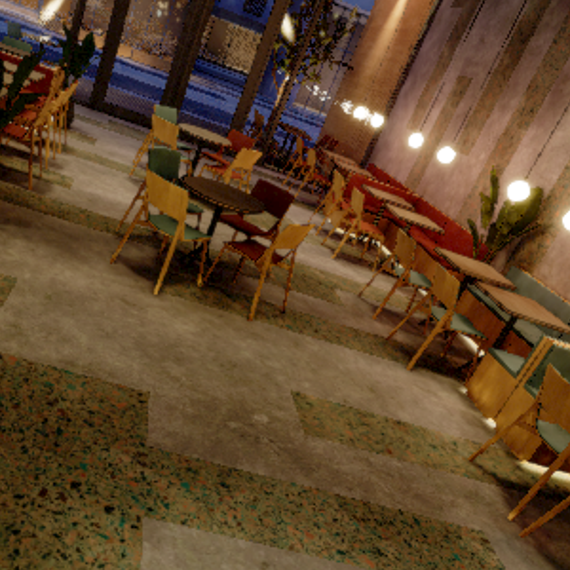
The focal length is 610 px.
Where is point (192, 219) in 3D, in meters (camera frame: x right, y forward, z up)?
(-1.12, 7.09, 0.75)

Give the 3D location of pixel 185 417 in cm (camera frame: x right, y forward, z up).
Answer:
(-59, 340, -76)

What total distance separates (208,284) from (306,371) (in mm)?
1351

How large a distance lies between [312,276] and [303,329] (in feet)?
5.29

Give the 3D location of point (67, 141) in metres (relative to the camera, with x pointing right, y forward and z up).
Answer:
(-3.06, 8.21, 1.98)

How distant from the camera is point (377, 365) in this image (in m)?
5.25

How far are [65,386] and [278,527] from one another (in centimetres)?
135

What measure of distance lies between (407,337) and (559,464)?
8.28 feet

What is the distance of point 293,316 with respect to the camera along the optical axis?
5.53m

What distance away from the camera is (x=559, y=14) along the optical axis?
8.30 m

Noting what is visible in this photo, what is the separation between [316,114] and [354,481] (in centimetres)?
3617

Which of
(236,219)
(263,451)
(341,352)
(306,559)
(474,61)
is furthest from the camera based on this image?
(474,61)

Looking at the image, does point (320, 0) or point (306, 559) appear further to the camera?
point (320, 0)

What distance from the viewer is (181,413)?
134 inches

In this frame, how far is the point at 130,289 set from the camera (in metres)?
4.65

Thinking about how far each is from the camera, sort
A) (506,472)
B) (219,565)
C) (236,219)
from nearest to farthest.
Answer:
(219,565)
(506,472)
(236,219)

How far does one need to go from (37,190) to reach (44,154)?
1508 millimetres

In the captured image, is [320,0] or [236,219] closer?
[236,219]

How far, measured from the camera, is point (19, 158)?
21.8 ft

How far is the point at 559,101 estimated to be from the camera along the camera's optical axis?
7.73 metres

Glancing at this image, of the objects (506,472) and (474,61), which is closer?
(506,472)

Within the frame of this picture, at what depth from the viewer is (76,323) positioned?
3835 mm

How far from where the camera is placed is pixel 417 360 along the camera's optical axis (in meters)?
5.76
